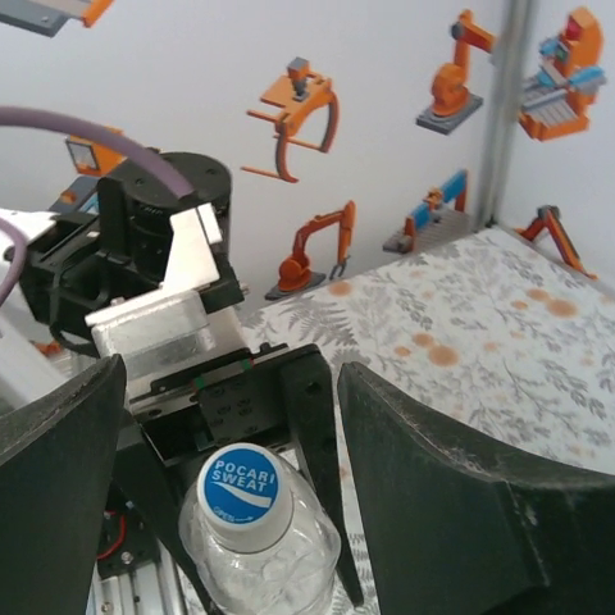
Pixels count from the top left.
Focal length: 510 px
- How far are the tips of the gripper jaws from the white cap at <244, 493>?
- 0.040 m
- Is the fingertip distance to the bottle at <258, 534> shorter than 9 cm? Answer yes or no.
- yes
